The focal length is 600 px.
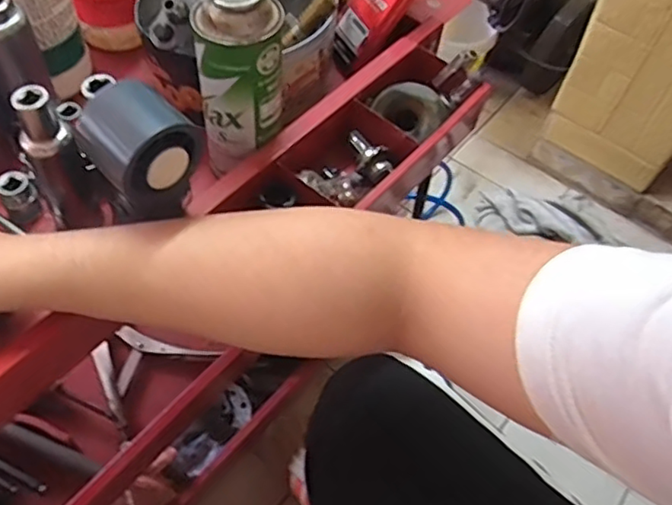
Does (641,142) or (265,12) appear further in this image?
(641,142)

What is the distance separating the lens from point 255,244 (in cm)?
36.3

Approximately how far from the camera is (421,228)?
1.237 ft

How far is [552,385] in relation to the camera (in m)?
0.304

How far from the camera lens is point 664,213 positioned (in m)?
1.413

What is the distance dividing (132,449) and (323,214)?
44.2 centimetres

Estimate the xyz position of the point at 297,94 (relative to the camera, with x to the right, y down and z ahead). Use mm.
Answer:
(-38, -152, 567)

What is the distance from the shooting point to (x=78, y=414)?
0.686 metres

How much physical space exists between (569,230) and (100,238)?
1132 mm

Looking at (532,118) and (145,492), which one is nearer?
(145,492)

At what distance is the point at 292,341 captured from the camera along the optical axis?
374mm

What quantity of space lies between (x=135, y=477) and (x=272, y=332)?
62.9 cm

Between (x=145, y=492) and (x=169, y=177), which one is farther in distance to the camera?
(x=145, y=492)

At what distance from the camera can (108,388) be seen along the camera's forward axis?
0.707m

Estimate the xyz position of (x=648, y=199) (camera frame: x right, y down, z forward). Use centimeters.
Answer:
(67.9, -12.4, 141.9)

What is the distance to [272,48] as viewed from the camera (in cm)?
42.0

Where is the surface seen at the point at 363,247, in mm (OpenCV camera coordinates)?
(15, -4, 371)

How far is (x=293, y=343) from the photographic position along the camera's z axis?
0.375 metres

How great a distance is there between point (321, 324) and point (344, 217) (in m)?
0.067

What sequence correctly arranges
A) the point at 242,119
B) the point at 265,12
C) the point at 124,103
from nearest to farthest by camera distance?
the point at 124,103, the point at 265,12, the point at 242,119

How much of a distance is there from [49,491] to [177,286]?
1.367ft

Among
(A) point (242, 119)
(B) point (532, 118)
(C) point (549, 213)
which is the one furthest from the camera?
(B) point (532, 118)

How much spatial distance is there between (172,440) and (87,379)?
11.04 inches
